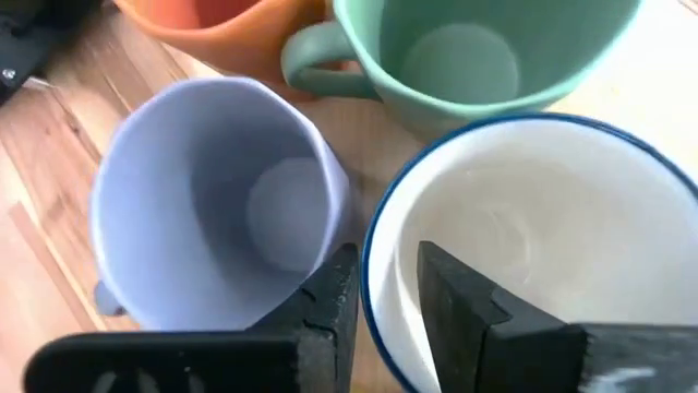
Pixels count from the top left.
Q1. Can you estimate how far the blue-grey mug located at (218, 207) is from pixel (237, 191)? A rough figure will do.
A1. 0.02 metres

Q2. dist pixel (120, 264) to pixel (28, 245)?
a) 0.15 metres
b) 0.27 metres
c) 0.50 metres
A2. b

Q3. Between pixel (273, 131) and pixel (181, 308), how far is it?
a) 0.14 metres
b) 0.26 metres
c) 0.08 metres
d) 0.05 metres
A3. c

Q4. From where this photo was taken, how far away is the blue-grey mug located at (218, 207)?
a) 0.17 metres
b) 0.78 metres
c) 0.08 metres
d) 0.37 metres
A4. a

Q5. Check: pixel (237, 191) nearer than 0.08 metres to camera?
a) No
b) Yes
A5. a

